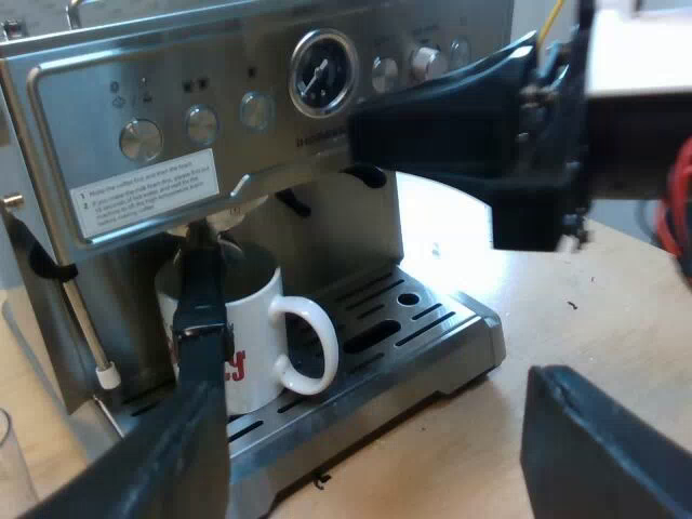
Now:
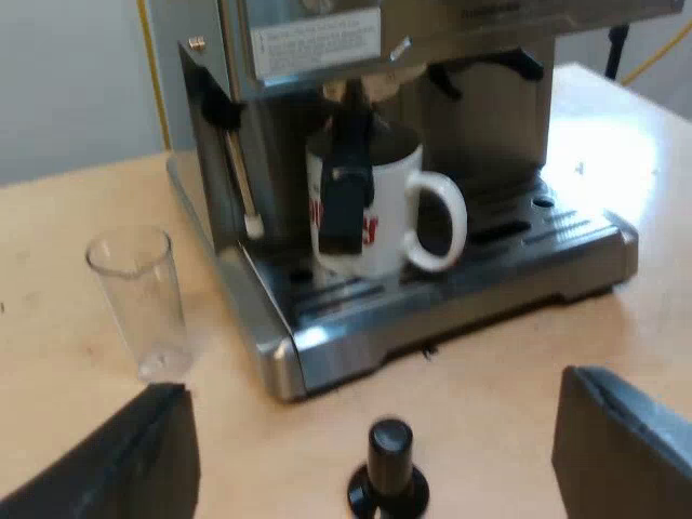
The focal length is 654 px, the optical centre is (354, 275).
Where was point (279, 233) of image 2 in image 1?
[139, 373]
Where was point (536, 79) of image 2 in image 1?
[380, 185]
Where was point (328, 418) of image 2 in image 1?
out of view
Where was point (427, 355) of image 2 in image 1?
[319, 484]
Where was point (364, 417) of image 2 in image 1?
out of view
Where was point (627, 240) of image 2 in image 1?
[491, 326]
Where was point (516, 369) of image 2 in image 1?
[411, 480]
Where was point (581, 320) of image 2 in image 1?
[464, 413]
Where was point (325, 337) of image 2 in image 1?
hidden
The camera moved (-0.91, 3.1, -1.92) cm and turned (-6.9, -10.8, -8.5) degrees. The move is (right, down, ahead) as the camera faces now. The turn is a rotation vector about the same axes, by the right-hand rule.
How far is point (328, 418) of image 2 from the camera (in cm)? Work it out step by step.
In image 1: out of view, so can't triangulate
Estimated depth ≈ 45.1 cm
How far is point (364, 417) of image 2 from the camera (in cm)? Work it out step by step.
In image 1: out of view, so can't triangulate
Estimated depth ≈ 45.1 cm
